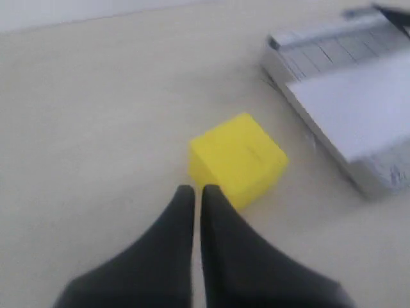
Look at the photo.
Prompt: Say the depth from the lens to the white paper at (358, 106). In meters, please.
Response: The camera is 0.326 m from the white paper at (358, 106).

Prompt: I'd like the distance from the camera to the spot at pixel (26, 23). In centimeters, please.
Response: 42.0 cm, roughly.

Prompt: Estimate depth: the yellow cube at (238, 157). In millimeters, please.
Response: The yellow cube at (238, 157) sits about 264 mm away.

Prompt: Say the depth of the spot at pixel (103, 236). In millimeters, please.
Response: It's about 286 mm away.

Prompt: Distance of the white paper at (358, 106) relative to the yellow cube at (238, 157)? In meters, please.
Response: It comes to 0.152 m.

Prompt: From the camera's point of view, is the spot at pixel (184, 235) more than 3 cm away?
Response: Yes

